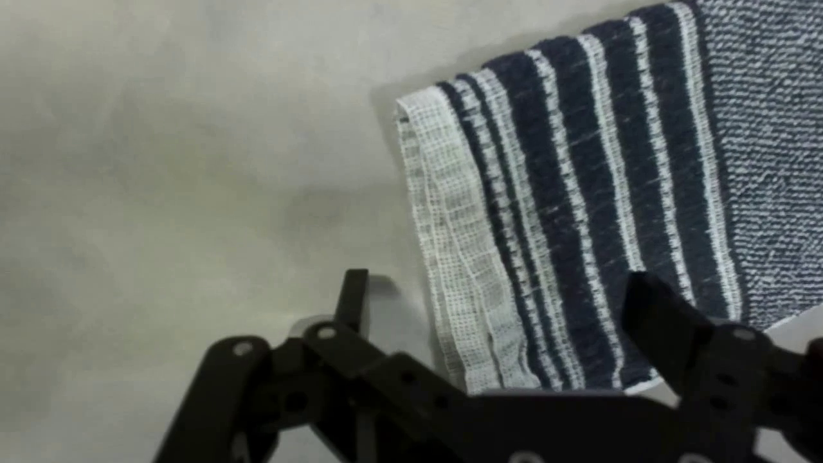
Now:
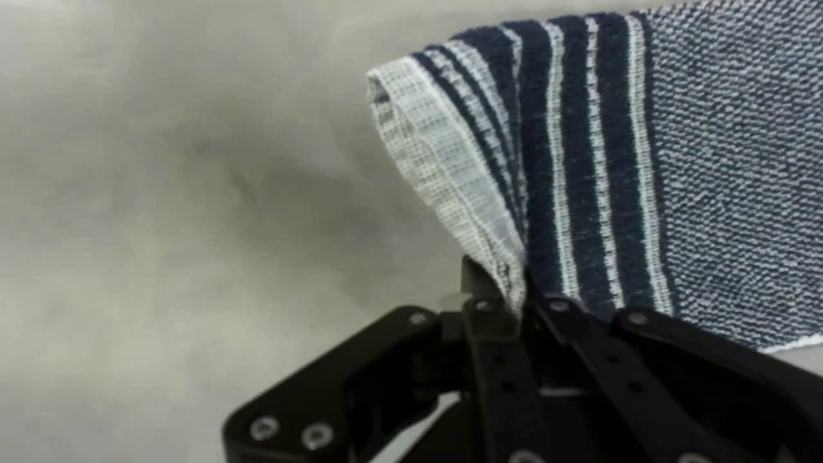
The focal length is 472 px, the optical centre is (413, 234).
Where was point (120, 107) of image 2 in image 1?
out of view
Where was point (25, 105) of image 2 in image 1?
out of view
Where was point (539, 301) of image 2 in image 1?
on the gripper
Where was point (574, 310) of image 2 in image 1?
on the gripper
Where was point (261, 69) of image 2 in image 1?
out of view
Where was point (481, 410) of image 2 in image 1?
on the gripper
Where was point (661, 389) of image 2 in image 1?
on the gripper
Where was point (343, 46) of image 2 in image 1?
out of view
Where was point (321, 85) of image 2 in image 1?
out of view
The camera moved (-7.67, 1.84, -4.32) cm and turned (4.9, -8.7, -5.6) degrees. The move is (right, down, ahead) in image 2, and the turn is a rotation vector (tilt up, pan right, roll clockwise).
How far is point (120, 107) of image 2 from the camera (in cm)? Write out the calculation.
Match in image 1: out of view, so can't triangulate
Depth: about 18.3 cm
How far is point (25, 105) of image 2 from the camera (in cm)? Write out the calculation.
Match in image 1: out of view, so can't triangulate
Depth: about 17.9 cm
